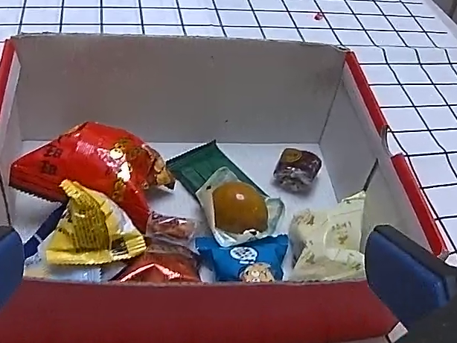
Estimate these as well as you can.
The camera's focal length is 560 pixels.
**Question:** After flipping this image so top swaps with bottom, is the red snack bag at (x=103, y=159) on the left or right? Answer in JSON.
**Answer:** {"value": "left"}

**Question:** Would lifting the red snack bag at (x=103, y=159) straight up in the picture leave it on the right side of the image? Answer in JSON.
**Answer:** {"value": "no"}

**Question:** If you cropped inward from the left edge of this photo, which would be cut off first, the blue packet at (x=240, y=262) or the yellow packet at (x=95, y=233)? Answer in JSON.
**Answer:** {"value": "the yellow packet"}

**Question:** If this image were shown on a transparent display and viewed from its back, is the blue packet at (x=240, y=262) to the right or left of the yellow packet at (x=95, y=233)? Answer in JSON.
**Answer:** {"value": "left"}

